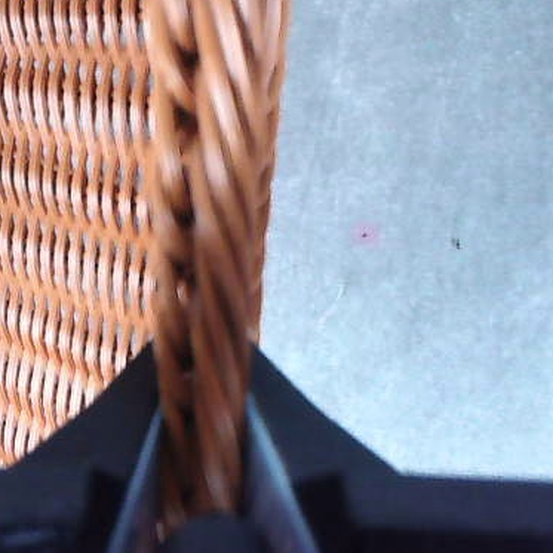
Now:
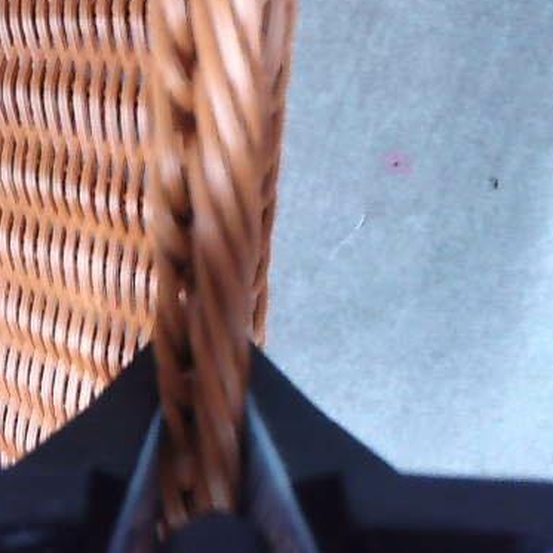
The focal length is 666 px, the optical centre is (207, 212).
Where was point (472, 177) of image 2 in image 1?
[434, 239]
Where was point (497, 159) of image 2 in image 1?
[455, 221]
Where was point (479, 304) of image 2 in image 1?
[461, 361]
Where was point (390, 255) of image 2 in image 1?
[371, 321]
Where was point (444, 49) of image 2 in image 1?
[390, 127]
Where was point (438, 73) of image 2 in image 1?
[388, 148]
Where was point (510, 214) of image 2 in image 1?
[476, 271]
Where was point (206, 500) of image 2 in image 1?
moved
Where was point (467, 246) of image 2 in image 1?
[441, 306]
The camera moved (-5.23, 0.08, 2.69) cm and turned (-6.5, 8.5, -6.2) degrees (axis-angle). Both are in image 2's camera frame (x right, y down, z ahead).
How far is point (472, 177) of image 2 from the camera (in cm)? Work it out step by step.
In image 1: (434, 239)
Lens distortion: small
With the camera's turn undone = (434, 239) rotated by (6.5, -8.5, 6.2) degrees = (328, 182)
Shift in x = 328 - 472 = -144 px
Pixels from centre = 328 - 207 = 121 px
Depth = (focal length × move right - pixels from centre × move ahead) / shift = (666 × (-5.23) - 121 × 2.69) / (-144) = (-3483.18 - 325.49) / (-144) = -3808.67 / (-144) = 26.4 cm
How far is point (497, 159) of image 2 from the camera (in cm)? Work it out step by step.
In image 1: (455, 221)
Lens distortion: small
With the camera's turn undone = (455, 221) rotated by (6.5, -8.5, 6.2) degrees = (350, 167)
Shift in x = 350 - 497 = -147 px
Pixels from centre = 350 - 207 = 143 px
Depth = (focal length × move right - pixels from centre × move ahead) / shift = (666 × (-5.23) - 143 × 2.69) / (-147) = (-3483.18 - 384.67) / (-147) = -3867.85 / (-147) = 26.3 cm
